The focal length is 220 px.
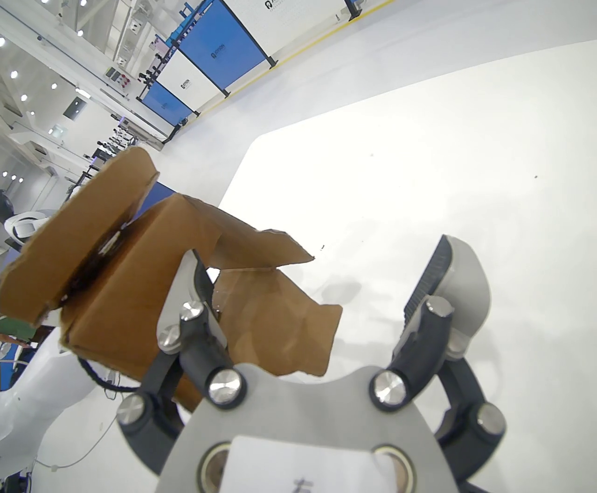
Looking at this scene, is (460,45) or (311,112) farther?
(311,112)

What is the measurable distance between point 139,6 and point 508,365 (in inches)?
254.22

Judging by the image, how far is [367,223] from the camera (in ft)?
1.246

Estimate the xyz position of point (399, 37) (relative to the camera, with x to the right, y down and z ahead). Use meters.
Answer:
(0.797, -1.684, 1.781)

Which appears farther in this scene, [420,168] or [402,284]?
[420,168]

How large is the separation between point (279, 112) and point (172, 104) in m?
4.016

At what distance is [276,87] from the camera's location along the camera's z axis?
2.937 meters

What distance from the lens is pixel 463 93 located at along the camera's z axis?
1.248ft

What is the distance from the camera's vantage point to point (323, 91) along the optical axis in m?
2.108

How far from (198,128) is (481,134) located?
5403mm

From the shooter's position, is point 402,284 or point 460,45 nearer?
point 402,284

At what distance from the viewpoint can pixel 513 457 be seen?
18.0cm

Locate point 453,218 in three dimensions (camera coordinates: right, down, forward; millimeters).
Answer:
(204, -29, 304)

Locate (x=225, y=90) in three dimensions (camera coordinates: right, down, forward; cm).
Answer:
(-155.0, -299.9, 438.3)

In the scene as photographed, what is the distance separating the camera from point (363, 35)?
2.168 meters

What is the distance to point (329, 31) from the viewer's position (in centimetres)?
273.2

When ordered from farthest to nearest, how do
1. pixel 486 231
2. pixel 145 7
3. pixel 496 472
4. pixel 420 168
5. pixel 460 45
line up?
pixel 145 7 → pixel 460 45 → pixel 420 168 → pixel 486 231 → pixel 496 472

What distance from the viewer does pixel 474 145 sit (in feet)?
1.084

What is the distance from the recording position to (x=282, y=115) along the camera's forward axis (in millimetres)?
2434

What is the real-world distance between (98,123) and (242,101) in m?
4.612

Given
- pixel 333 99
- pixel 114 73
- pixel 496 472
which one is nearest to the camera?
pixel 496 472

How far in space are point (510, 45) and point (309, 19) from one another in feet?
8.230

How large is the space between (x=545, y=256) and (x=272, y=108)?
3.019 metres
